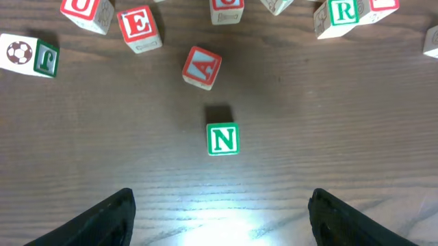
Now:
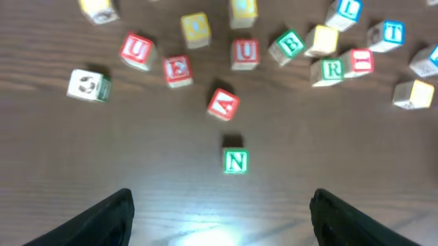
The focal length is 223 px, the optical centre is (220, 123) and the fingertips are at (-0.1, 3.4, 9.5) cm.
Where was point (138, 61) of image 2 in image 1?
[86, 19]
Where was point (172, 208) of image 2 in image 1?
[150, 204]
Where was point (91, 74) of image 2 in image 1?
[23, 39]
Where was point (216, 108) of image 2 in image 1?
[192, 72]
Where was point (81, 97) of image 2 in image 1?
[18, 72]
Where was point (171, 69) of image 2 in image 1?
[129, 25]
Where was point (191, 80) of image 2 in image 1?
[159, 41]
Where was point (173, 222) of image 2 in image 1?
[152, 221]
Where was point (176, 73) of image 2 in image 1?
[136, 30]
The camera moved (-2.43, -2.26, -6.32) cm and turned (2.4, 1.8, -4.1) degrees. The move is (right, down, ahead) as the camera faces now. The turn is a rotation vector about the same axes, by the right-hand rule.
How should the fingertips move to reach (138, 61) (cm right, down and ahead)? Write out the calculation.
Same point in image 1: (86, 19)
Lens distortion: small
Corrected for the turn = (86, 19) rotated by (-2.4, -1.8, 4.1) degrees = (87, 19)
Disparity in x = 87 − 138 = -51 px
Pixels from centre = 87 − 220 = -133 px
Depth = (focal length × move right − pixels from centre × move ahead) ÷ disparity = (223 × (-2.43) − (-133) × (-6.32)) ÷ (-51) = (-541.89 − 840.56) ÷ (-51) = -1382.45 ÷ (-51) = 27.1 cm
Right of the camera = (x − centre x) × depth ÷ focal length = (138 − 220) × 27.1 ÷ 223 = -10.0 cm
Down from the camera = (y − centre y) × depth ÷ focal length = (61 − 123) × 27.1 ÷ 223 = -7.5 cm
Offset = (right, down, depth) − fingertips = (-10.0, -7.5, 27.1) − (-0.1, 3.4, 9.5) = (-9.9, -10.9, 17.6) cm
Between the fingers? no
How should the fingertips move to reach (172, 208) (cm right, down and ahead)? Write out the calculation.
Same point in image 1: (150, 204)
Lens distortion: small
Corrected for the turn = (150, 204) rotated by (-2.4, -1.8, 4.1) degrees = (135, 210)
Disparity in x = 135 − 172 = -37 px
Pixels from centre = 135 − 220 = -85 px
Depth = (focal length × move right − pixels from centre × move ahead) ÷ disparity = (223 × (-2.43) − (-85) × (-6.32)) ÷ (-37) = (-541.89 − 537.2) ÷ (-37) = -1079.09 ÷ (-37) = 29.2 cm
Right of the camera ≈ -6.4 cm
Down from the camera ≈ 11.3 cm
Offset = (right, down, depth) − fingertips = (-6.4, 11.3, 29.2) − (-0.1, 3.4, 9.5) = (-6.3, 7.9, 19.7) cm
Between the fingers? no
